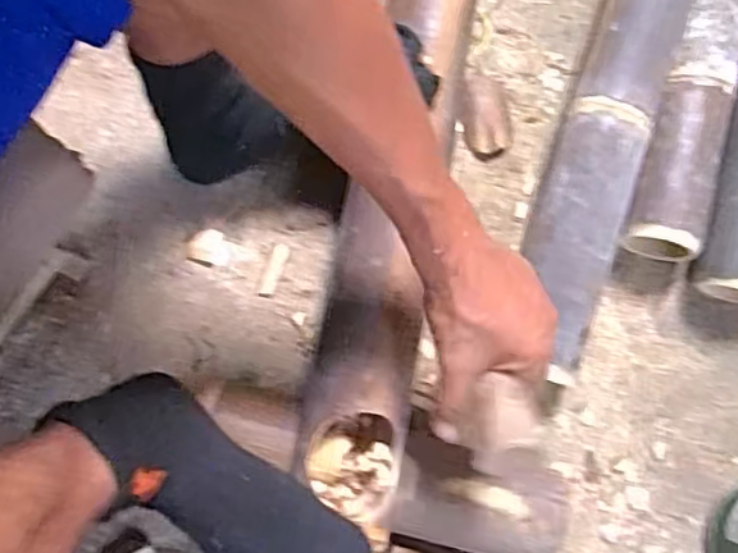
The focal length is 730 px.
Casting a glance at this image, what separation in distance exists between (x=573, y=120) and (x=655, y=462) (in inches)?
12.00

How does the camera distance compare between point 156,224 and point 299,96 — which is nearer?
point 299,96

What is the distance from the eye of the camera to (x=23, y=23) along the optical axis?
413mm

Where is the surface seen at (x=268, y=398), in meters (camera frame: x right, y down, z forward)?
(-0.082, 0.098, 0.609)

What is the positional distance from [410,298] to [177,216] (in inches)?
9.47

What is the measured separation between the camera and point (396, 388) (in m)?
0.546

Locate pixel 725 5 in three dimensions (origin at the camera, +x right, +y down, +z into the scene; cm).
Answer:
(31.7, -24.1, 61.2)

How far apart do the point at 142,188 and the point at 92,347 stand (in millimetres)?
146

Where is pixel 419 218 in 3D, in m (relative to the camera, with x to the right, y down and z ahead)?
(0.029, -0.034, 0.416)

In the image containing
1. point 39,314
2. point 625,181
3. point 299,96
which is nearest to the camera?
point 299,96

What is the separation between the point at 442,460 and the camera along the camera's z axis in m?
0.595

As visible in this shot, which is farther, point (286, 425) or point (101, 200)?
point (101, 200)

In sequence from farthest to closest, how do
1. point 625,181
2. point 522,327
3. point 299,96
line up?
point 625,181 → point 522,327 → point 299,96

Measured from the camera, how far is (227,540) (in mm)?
506

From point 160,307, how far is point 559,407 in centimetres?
36.0

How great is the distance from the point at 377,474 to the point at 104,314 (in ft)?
0.924

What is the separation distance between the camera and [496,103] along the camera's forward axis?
25.91 inches

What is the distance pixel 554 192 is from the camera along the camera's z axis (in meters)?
0.595

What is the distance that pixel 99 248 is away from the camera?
65.2cm

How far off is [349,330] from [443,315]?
115mm

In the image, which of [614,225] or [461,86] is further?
[461,86]

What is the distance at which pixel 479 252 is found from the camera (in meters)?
0.446

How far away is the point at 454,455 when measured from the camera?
0.598 meters
